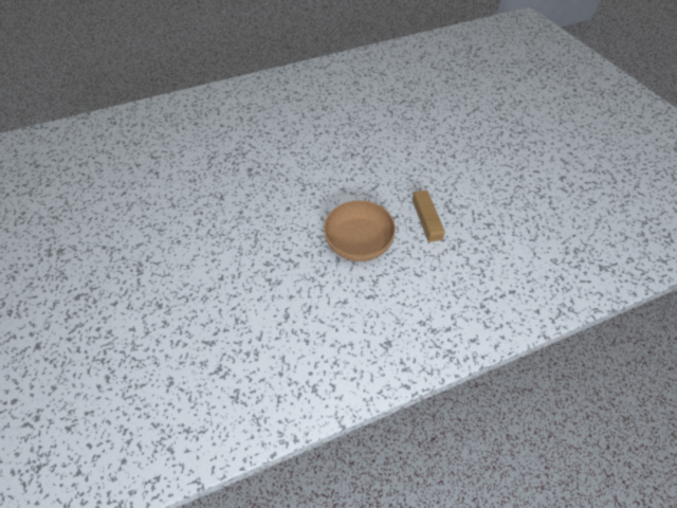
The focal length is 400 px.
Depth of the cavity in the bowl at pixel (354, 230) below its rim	2.2 centimetres
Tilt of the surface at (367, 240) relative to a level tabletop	0 degrees
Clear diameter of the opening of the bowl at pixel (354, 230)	8.4 centimetres
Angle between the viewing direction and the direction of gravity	34 degrees
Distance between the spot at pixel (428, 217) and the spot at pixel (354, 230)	9.5 centimetres
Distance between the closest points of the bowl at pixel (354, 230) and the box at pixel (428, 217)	4.2 centimetres
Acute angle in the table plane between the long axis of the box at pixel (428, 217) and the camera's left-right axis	80 degrees
